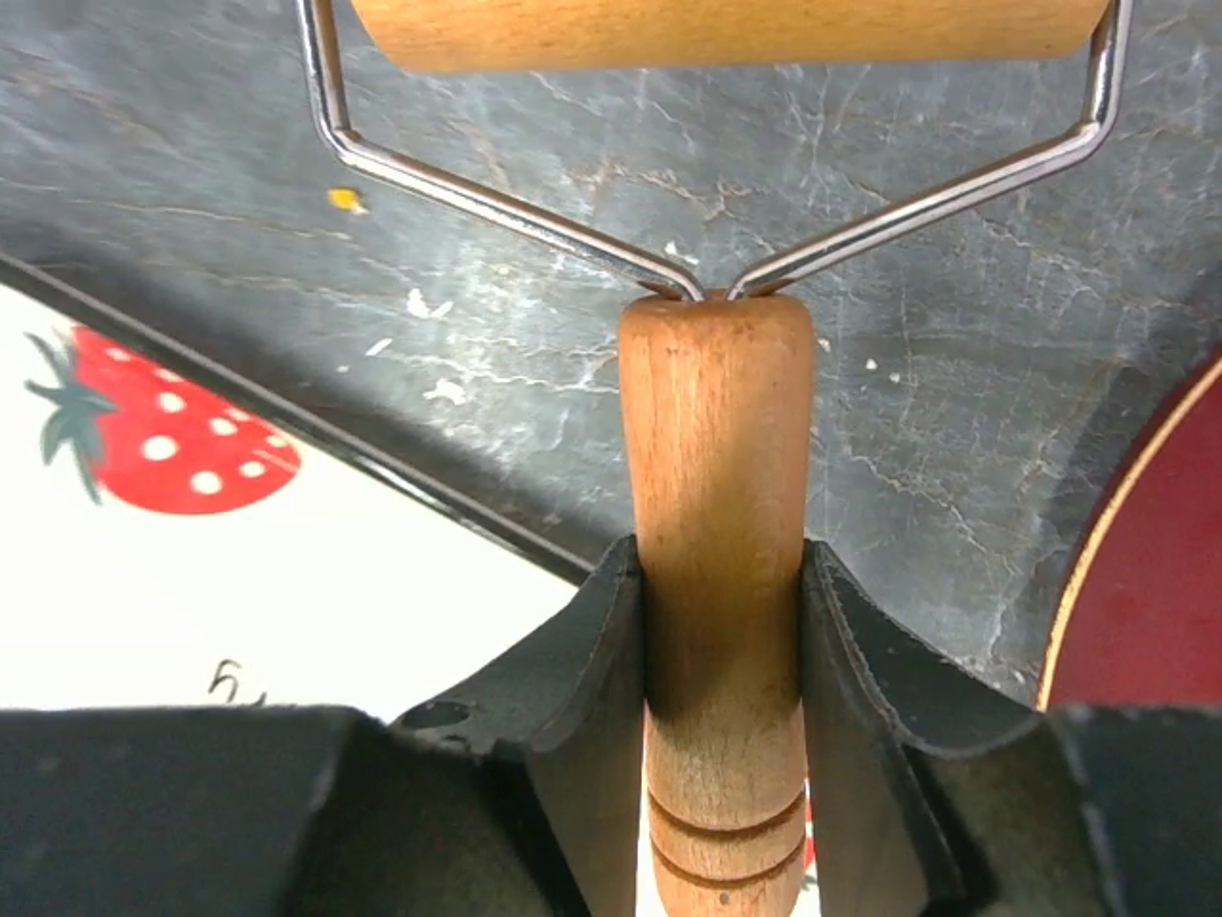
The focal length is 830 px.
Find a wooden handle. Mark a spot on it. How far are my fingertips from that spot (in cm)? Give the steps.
Where the fingertips would meet: at (730, 556), depth ~ 14.9 cm
Wooden handle: at (440, 37), depth ~ 10.3 cm
Ahead = object depth - fingertip depth = 10.3 - 14.9 = -4.6 cm
Right of the fingertips ~ -3.6 cm
Down from the fingertips ~ -7.0 cm
Straight-line distance = sqrt(ahead**2 + right**2 + down**2) = sqrt((-4.6)**2 + (-3.6)**2 + (-7.0)**2) = 9.1 cm
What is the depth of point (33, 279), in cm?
21.6
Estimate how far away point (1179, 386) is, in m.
0.21
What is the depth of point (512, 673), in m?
0.09
